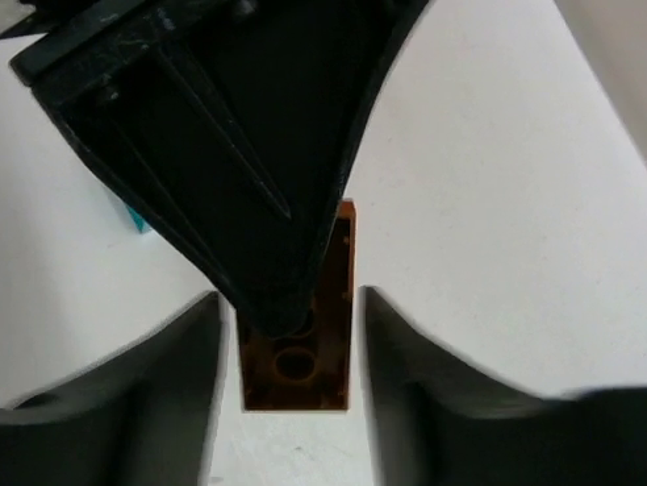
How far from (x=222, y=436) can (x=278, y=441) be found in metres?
0.039

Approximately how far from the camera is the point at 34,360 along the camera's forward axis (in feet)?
1.029

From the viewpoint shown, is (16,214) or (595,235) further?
(595,235)

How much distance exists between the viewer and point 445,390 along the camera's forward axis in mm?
77

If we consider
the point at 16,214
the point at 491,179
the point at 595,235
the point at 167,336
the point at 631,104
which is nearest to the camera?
the point at 167,336

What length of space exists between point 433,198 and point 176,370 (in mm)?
403

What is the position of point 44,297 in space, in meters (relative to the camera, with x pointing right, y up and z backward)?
(-0.178, -0.034, -0.325)

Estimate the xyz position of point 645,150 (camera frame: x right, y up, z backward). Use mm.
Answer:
(387, 111, -628)

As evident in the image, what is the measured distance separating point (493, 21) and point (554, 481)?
0.630 m

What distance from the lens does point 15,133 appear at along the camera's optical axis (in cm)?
34.5

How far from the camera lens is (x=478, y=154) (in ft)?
1.682

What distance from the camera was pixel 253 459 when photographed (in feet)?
1.146

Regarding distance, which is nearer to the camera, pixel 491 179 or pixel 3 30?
pixel 3 30

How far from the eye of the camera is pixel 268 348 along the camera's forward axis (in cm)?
14.4

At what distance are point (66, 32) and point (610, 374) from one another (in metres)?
0.548

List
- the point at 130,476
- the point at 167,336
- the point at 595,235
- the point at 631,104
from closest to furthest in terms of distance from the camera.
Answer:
the point at 130,476
the point at 167,336
the point at 595,235
the point at 631,104

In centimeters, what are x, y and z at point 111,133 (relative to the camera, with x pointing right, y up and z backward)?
(-4.2, 2.1, -10.0)

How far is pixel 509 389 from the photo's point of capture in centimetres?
8.1

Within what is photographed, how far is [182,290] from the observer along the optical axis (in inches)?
14.23

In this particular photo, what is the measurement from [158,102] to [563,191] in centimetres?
52.9

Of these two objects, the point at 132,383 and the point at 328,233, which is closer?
the point at 132,383

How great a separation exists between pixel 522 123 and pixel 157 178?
520 mm

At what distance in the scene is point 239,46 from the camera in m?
0.100
